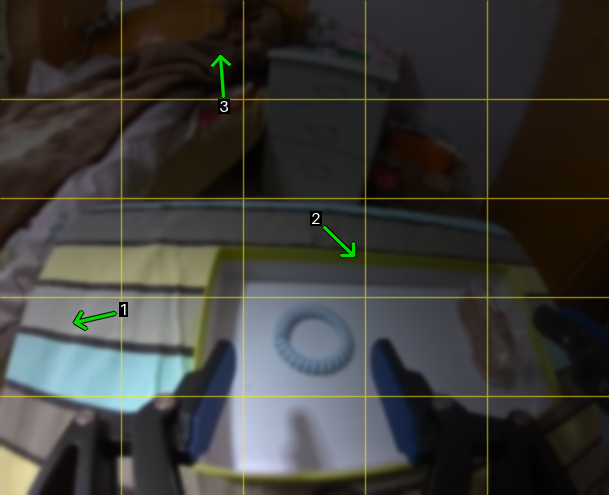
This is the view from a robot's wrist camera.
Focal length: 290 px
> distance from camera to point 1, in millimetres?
Roughly 168 millimetres.
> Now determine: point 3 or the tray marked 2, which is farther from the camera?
Point 3, it's more distant.
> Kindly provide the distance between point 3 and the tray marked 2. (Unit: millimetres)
About 974 millimetres apart.
